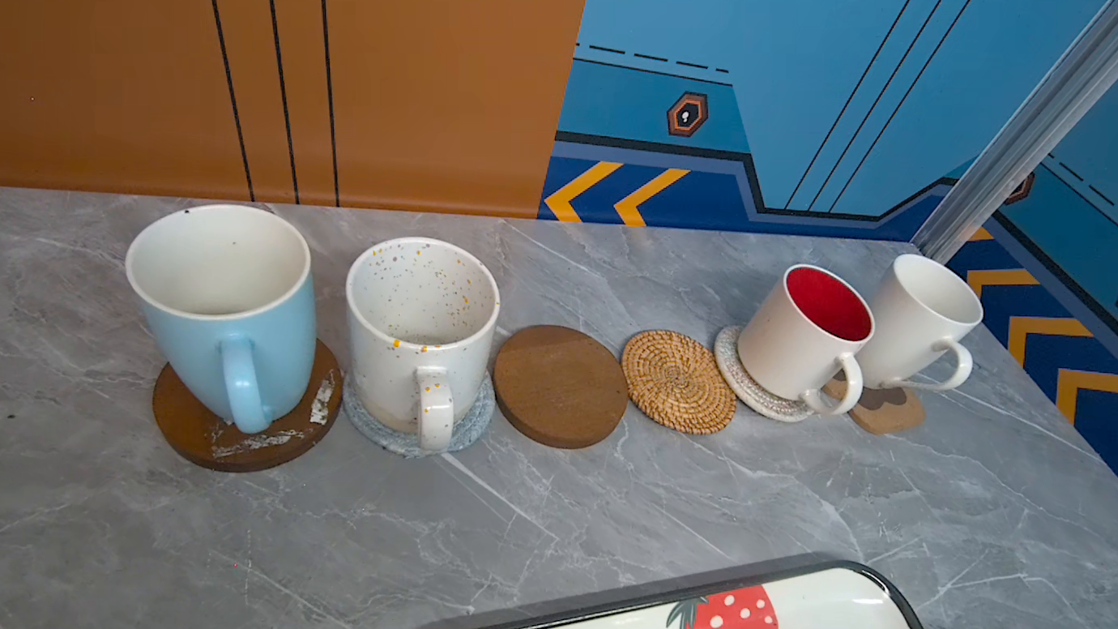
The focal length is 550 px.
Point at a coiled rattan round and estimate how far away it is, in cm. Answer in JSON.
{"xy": [679, 381], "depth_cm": 47.4}
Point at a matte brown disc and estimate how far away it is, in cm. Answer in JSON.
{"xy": [559, 387], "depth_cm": 43.0}
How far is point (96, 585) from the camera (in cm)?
28.4
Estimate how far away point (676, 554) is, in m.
0.38
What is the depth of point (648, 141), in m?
0.57
